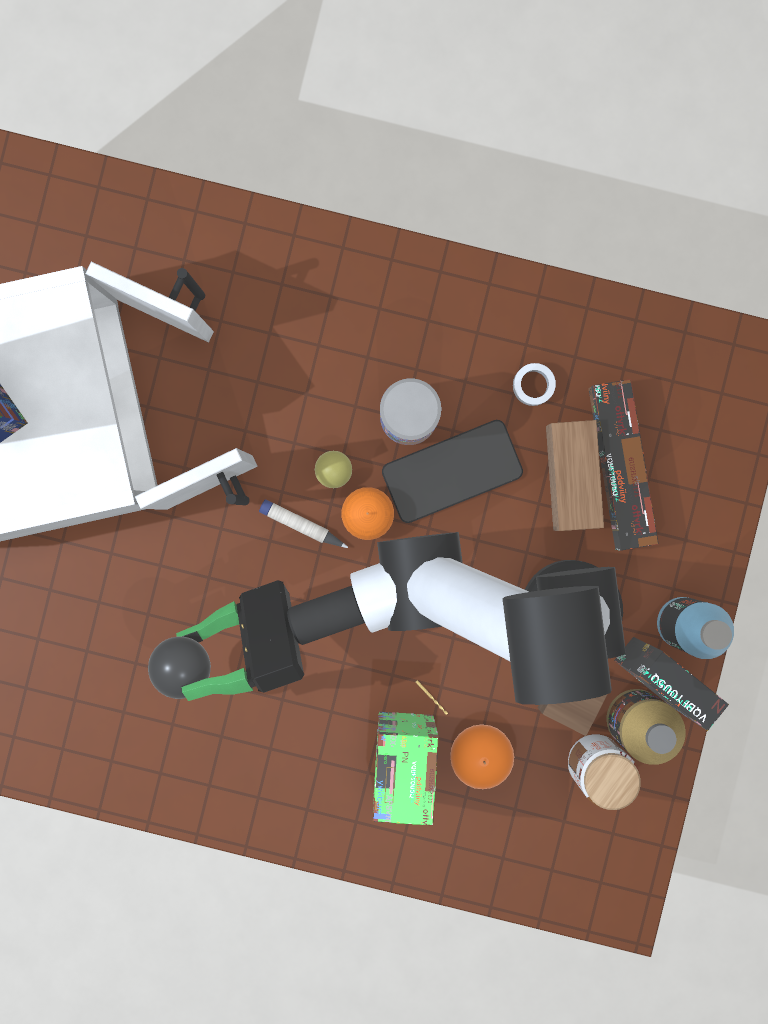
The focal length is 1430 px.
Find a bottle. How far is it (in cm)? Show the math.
Location: (695, 627)
Endpoints: (687, 652), (703, 602)
Span in the image = sqrt((703 - 687)^2 + (652 - 602)^2) = 52 px
Real span ≈ 5.7 cm
Depth = focal length * real span / span in the image = 1430 * 5.7 / 52 = 156.8 cm
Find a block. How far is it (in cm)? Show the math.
Location: (574, 475)
Endpoints: (571, 422), (578, 529)
Span in the image = sqrt((578 - 571)^2 + (529 - 422)^2) = 107 px
Real span ≈ 11.9 cm
Depth = focal length * real span / span in the image = 1430 * 11.9 / 107 = 159.0 cm
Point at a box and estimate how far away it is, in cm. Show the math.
Location: (672, 683)
Endpoints: (660, 696), (682, 668)
Span in the image = sqrt((682 - 660)^2 + (696 - 668)^2) = 36 px
Real span ≈ 3.7 cm
Depth = focal length * real span / span in the image = 1430 * 3.7 / 36 = 147.0 cm
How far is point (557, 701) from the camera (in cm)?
123.5
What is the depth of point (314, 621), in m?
1.497
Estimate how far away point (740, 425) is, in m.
1.646
